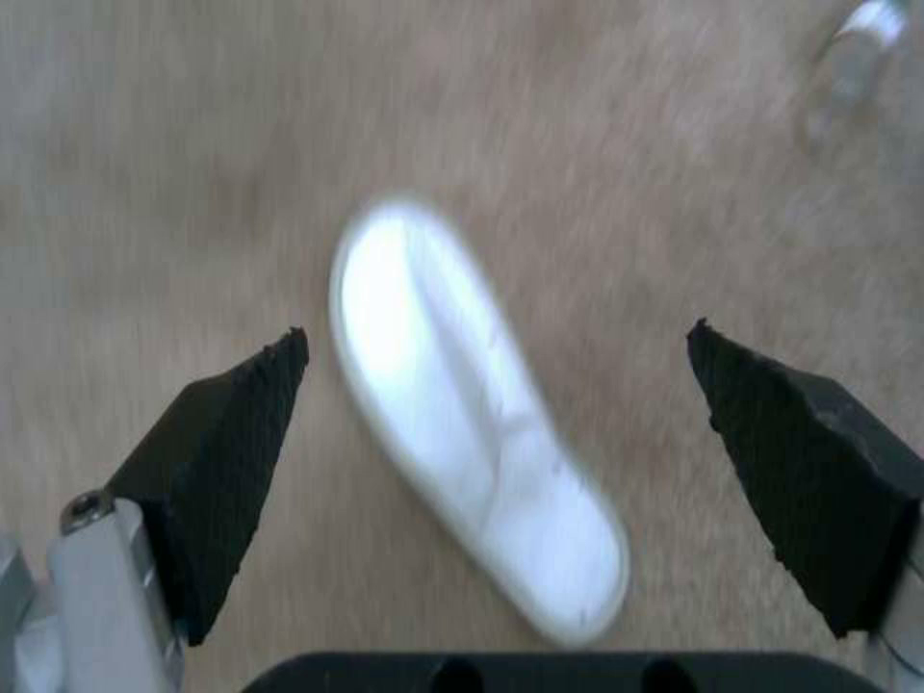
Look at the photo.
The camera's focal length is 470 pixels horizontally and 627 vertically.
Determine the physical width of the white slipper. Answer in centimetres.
9.8 cm
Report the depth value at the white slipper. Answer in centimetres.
29.4 cm
